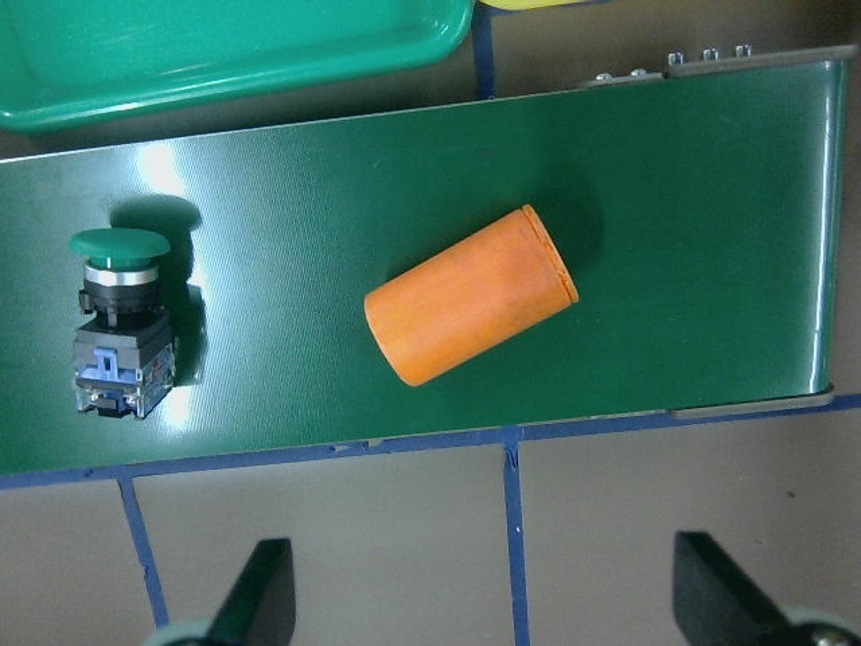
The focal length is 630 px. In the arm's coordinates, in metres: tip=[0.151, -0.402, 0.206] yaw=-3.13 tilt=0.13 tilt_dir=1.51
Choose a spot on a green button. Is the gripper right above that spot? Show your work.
Green button: at (127, 249)
Spot straight below the gripper: (461, 371)
Error right in the picture ~ -0.138 m
Error up in the picture ~ 0.065 m
Picture right, in the arm's axes = (cos(yaw), sin(yaw)) = (cos(-3.13), sin(-3.13)) = (-1.000, -0.012)
Picture up, in the arm's axes = (-sin(yaw), cos(yaw)) = (0.012, -1.000)
Move = error right * picture right + error up * picture up = -0.138 * (-1.000, -0.012) + 0.065 * (0.012, -1.000) = (0.139, -0.063) m
Target = tip + move = (0.151, -0.402) + (0.139, -0.063) = (0.290, -0.465) m
Length of the move = sqrt(0.139**2 + (-0.063)**2) = 0.153 m
Lined up (within 0.02 m)? 0.153 >= 0.02, so no
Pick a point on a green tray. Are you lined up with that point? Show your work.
Green tray: at (85, 61)
Spot straight below the gripper: (461, 371)
Error right in the picture ~ -0.188 m
Error up in the picture ~ 0.151 m
Picture right, in the arm's axes = (cos(yaw), sin(yaw)) = (cos(-3.13), sin(-3.13)) = (-1.000, -0.012)
Picture up, in the arm's axes = (-sin(yaw), cos(yaw)) = (0.012, -1.000)
Move = error right * picture right + error up * picture up = -0.188 * (-1.000, -0.012) + 0.151 * (0.012, -1.000) = (0.190, -0.149) m
Target = tip + move = (0.151, -0.402) + (0.190, -0.149) = (0.341, -0.551) m
Length of the move = sqrt(0.190**2 + (-0.149)**2) = 0.241 m
Lined up (within 0.02 m)? 0.241 >= 0.02, so no
